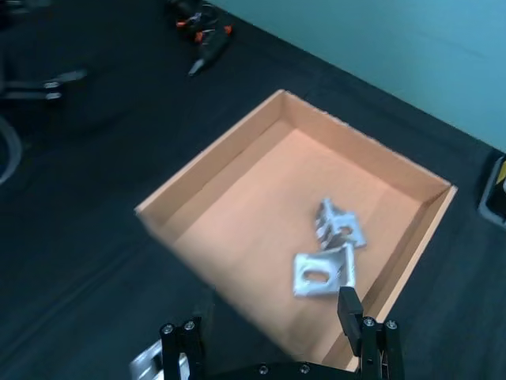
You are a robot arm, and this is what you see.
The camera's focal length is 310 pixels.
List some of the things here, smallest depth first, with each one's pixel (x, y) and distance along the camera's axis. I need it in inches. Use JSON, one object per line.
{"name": "silver metal bracket", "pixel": [323, 272], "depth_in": 10.6}
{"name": "silver metal bracket", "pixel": [335, 226], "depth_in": 10.7}
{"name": "brown cardboard box", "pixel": [239, 214], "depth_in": 11.8}

